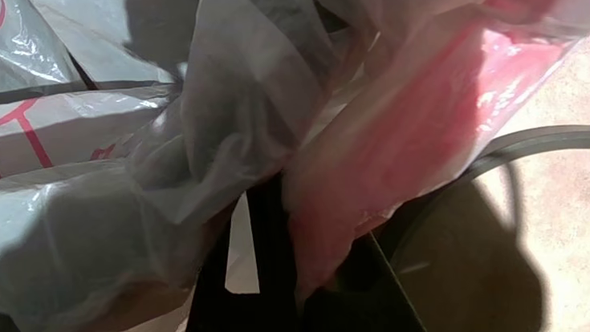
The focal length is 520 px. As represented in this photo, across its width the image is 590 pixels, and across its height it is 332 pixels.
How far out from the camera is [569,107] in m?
0.349

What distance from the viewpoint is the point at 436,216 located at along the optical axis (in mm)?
356

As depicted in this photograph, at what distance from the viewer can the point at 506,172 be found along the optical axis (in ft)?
1.159

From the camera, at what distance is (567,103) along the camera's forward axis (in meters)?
0.349

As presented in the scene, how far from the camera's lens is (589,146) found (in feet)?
1.158

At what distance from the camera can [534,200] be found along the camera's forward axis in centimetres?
35.7
